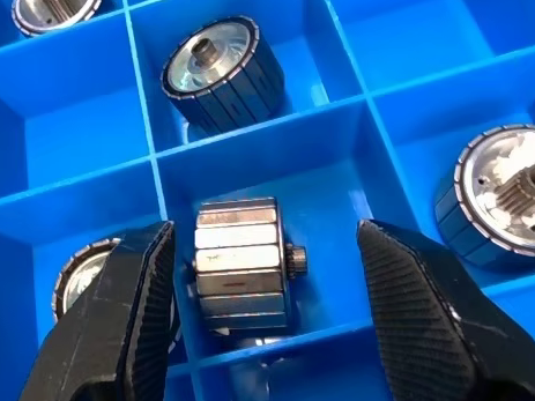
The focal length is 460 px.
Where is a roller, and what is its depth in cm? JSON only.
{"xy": [240, 262], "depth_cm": 10.6}
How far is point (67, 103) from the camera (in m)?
0.166
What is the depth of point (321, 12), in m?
0.130
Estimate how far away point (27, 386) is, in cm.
6.1
